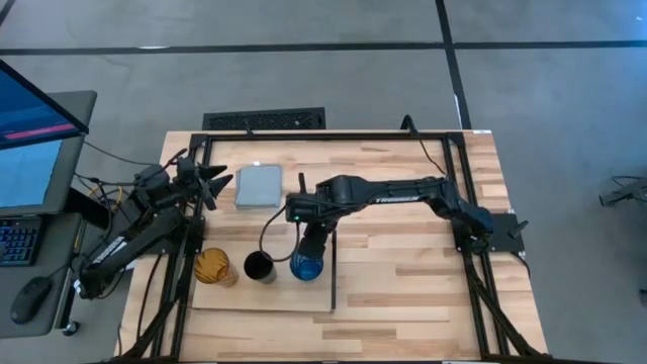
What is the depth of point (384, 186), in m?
0.66
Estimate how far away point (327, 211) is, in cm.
65.5
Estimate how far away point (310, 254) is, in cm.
75.1
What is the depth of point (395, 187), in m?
0.66
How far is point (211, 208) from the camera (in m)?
0.82
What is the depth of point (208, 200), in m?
0.80
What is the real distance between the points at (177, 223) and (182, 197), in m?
0.12
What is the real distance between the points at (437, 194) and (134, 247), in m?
0.79
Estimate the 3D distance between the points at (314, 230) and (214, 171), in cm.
33.7
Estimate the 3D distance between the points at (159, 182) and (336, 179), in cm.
41.0
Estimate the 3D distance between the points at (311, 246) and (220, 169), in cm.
35.3
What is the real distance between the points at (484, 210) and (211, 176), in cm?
77.6
